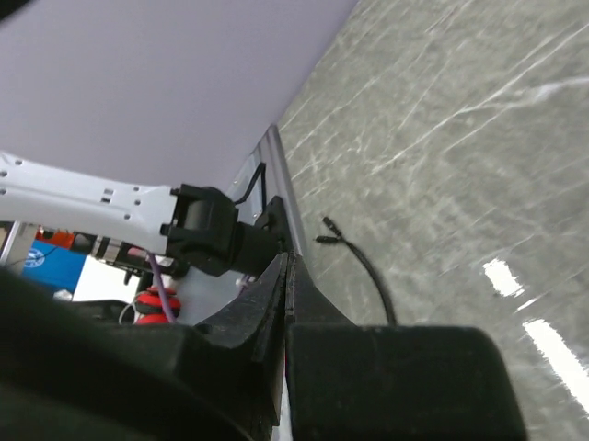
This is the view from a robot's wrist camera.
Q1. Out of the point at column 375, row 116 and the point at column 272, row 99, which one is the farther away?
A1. The point at column 272, row 99.

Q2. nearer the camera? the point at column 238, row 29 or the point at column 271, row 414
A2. The point at column 271, row 414.

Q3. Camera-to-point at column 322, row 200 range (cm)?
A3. 44.4 centimeters.

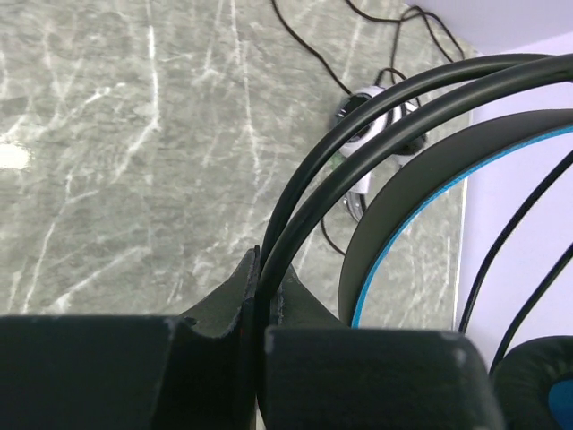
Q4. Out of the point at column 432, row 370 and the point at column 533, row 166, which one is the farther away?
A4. The point at column 533, row 166.

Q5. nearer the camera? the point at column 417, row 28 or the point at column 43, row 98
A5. The point at column 43, row 98.

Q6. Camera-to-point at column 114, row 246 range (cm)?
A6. 34.7 centimeters.

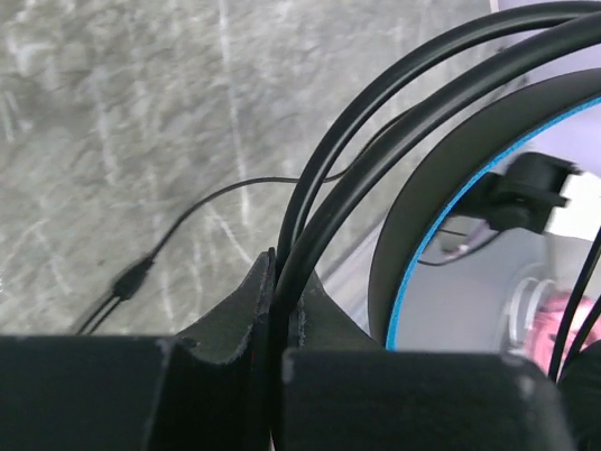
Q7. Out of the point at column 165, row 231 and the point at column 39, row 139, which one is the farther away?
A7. The point at column 165, row 231.

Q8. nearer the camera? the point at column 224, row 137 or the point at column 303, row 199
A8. The point at column 303, row 199.

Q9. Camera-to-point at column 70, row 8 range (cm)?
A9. 26.7 centimeters.

